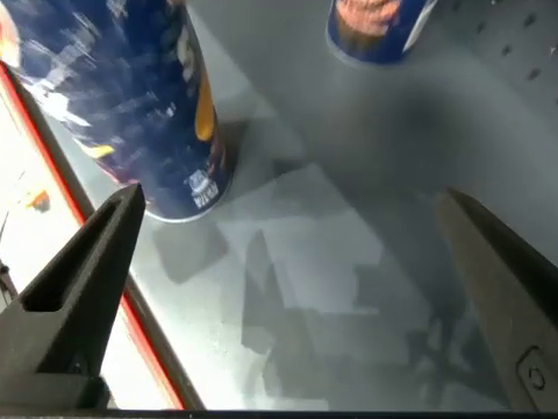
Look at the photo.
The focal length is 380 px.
<question>Camera-to-back can at (378, 29) range?</question>
<answer>25 cm</answer>
<question>Looking at this photo, what's the depth of the surface at (377, 242)?</question>
<answer>25 cm</answer>
<question>camera to the surface at (431, 366) longer than camera to the surface at (269, 113)?</question>
<answer>no</answer>
<question>What's the z-distance of the surface at (234, 42) from the camera?</question>
<answer>30 cm</answer>
<question>Report the depth value at the surface at (415, 168).</question>
<answer>26 cm</answer>
<question>What's the camera depth reading for the surface at (537, 100)?</question>
<answer>26 cm</answer>
<question>How far does the surface at (381, 305) lie from the point of view of this shot?</question>
<answer>23 cm</answer>
